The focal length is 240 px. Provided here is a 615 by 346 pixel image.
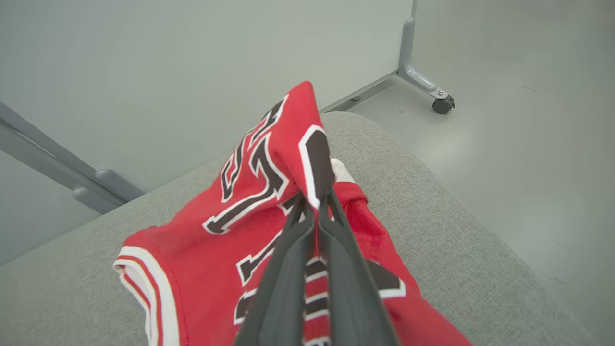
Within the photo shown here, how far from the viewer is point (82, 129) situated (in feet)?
1.505

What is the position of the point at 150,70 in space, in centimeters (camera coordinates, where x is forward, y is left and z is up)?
(45.1, 30.3, 19.6)

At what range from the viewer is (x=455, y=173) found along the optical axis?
63.0 cm

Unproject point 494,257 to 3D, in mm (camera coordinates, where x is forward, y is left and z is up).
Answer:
(188, -153, -70)

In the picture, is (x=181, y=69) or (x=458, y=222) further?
(x=181, y=69)

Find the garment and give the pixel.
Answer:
(269, 164)

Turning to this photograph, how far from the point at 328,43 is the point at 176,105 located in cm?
39.9

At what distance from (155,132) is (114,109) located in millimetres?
93

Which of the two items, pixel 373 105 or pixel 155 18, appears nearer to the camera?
pixel 155 18

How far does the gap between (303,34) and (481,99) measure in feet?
2.106

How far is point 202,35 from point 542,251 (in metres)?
0.843

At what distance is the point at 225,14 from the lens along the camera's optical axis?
0.448 meters

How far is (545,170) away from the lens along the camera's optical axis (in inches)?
23.19

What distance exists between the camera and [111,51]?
400 millimetres

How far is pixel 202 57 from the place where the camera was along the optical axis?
0.481 metres

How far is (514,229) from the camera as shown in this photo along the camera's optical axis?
53.0 cm

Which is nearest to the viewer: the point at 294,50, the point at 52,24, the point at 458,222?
the point at 458,222

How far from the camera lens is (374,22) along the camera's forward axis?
2.029 ft

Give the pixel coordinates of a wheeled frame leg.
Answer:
[425, 81]
